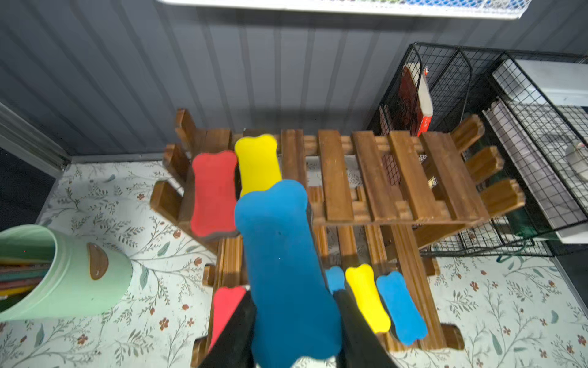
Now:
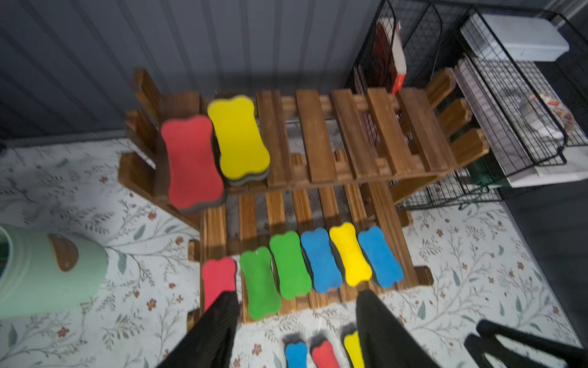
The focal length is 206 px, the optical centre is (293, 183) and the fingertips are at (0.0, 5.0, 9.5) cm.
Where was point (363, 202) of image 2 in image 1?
[384, 243]
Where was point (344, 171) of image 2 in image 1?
[362, 211]
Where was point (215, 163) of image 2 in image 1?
[236, 195]
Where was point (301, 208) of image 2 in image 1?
[317, 243]
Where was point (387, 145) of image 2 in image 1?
[409, 189]
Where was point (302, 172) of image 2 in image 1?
[318, 209]
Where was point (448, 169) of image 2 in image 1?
[478, 219]
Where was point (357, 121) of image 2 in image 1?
[377, 162]
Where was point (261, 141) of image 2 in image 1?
[280, 176]
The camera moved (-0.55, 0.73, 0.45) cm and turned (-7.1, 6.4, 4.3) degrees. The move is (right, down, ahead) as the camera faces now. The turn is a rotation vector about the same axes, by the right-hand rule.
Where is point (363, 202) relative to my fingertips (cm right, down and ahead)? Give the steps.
Match in image 1: (384, 243)
Lens distortion: small
Without the rotation = (384, 243) rotated by (7.1, -6.4, -4.3) degrees = (359, 209)
Shift in y = 209 - 202 = 7 px, too small to triangulate
Depth by eye ≈ 33.3 cm
Right of the camera ≈ 11.3 cm
Down from the camera ≈ 2.8 cm
From the fingertips = (right, down, depth) - fingertips = (11.3, 2.8, 33.3) - (0.0, 5.0, 9.5) = (11.3, -2.2, 23.8) cm
Between the fingers? no
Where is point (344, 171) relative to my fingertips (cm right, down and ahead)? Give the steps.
Match in image 1: (362, 211)
Lens distortion: small, but non-square pixels can throw off triangulation
Depth by eye ≈ 20.0 cm
Right of the camera = (x - centre x) · depth / focal length = (344 - 293) · 20.0 / 206 = 5.0 cm
Down from the camera = (y - centre y) · depth / focal length = (171 - 183) · 20.0 / 206 = -1.2 cm
From the fingertips = (right, down, depth) - fingertips = (5.0, -1.2, 20.0) - (0.0, 5.0, 9.5) = (5.0, -6.2, 10.5) cm
Between the fingers? no
